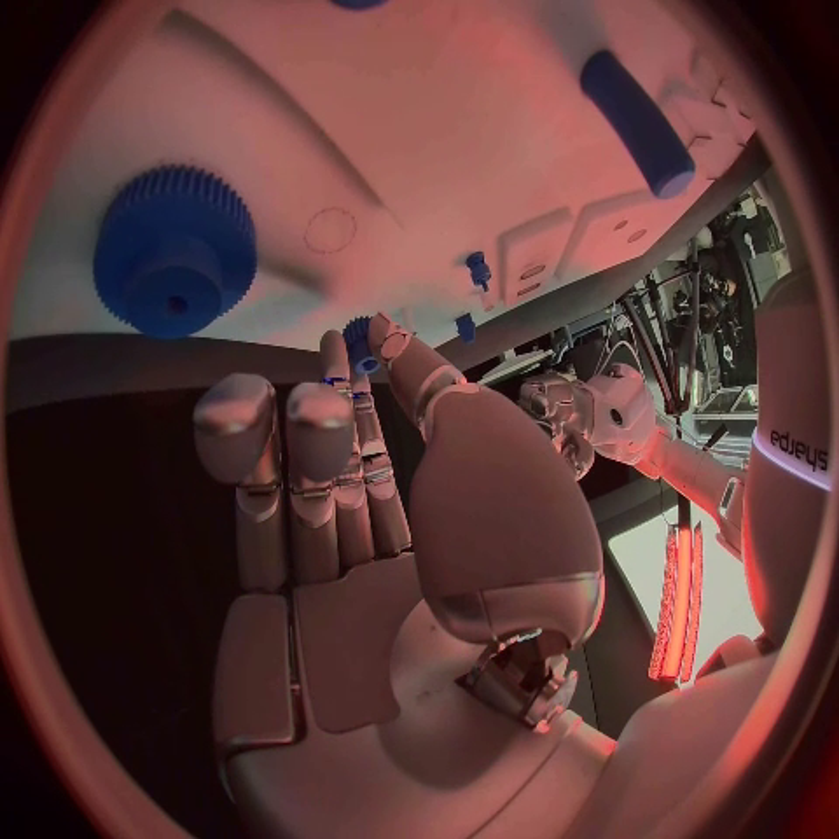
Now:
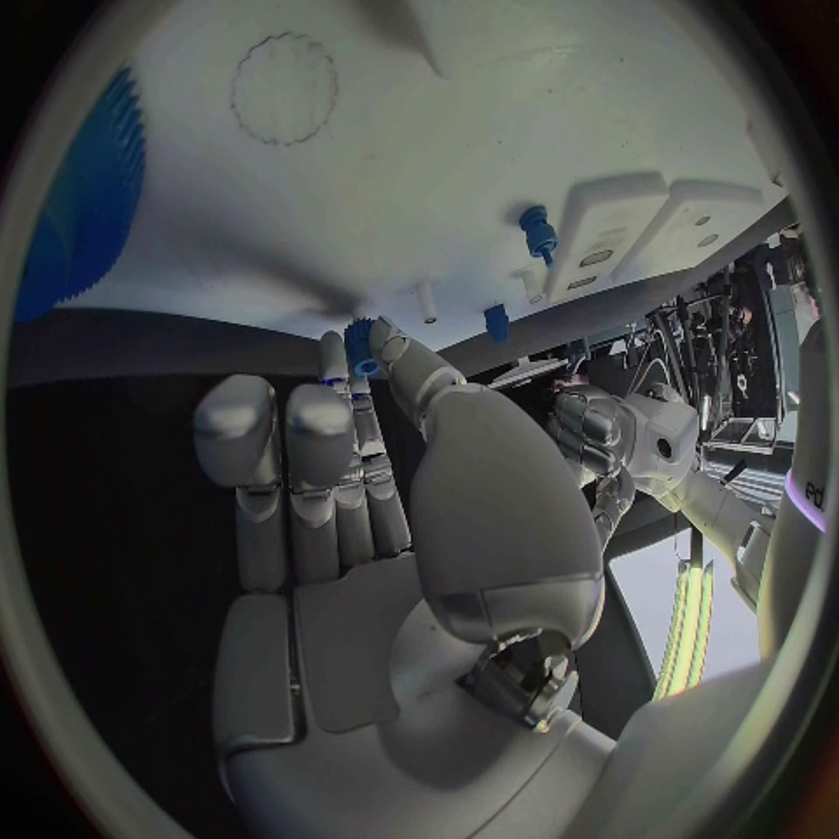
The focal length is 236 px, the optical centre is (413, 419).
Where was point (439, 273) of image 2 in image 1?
[416, 301]
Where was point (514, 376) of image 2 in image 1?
[503, 370]
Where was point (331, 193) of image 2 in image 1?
[349, 271]
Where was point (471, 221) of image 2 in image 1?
[432, 270]
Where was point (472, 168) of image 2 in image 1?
[428, 246]
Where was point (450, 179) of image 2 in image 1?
[415, 254]
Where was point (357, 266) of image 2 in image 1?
[362, 305]
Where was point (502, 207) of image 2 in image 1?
[451, 259]
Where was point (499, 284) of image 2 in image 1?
[462, 300]
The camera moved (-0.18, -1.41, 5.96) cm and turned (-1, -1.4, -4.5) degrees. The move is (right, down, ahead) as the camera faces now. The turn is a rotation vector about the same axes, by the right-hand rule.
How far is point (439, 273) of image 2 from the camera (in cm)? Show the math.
Same point in image 1: (416, 301)
Lens distortion: too large to triangulate
Depth ~ 12.0 cm
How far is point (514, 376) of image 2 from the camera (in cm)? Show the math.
Same point in image 1: (503, 370)
Lens distortion: small
With the camera's turn undone = (503, 370) rotated by (1, 1.4, 4.5) degrees = (514, 373)
Parallax in y = 373 - 376 = -3 px, too small to triangulate
Depth ~ 155.5 cm
